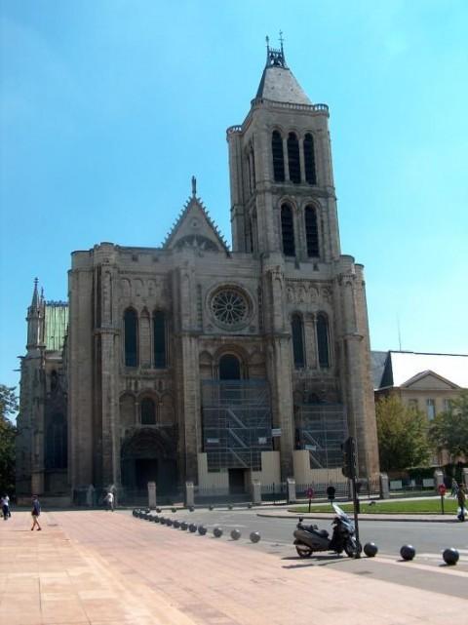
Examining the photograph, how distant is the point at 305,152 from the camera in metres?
65.1

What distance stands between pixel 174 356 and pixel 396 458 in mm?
22454

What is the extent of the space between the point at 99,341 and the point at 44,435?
55.5ft

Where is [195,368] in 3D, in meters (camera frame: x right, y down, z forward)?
(-2.76, 3.98, 53.22)

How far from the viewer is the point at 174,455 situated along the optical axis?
2087 inches

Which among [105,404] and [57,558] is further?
[105,404]

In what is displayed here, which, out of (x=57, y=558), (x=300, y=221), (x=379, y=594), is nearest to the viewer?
(x=379, y=594)

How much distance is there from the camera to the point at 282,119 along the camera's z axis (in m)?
64.3

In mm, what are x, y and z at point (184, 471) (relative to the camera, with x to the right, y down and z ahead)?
(-3397, 10964, 51312)

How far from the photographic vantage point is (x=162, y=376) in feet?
179

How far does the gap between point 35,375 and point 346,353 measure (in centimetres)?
2983

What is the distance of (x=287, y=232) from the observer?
206 ft

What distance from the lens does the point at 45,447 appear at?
6519cm

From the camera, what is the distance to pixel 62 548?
19.6m

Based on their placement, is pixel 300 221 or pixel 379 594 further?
pixel 300 221

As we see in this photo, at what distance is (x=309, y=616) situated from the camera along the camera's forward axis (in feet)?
30.8

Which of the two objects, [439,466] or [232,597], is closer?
[232,597]

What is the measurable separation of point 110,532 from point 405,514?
36.1 ft

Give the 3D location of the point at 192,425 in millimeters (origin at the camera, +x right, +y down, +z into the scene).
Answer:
(-2886, 7878, 51812)

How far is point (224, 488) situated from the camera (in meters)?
51.1

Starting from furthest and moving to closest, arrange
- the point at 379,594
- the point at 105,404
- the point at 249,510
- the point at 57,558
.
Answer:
the point at 105,404 → the point at 249,510 → the point at 57,558 → the point at 379,594

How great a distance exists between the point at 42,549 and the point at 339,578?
32.6 ft

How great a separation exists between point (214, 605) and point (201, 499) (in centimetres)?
3947
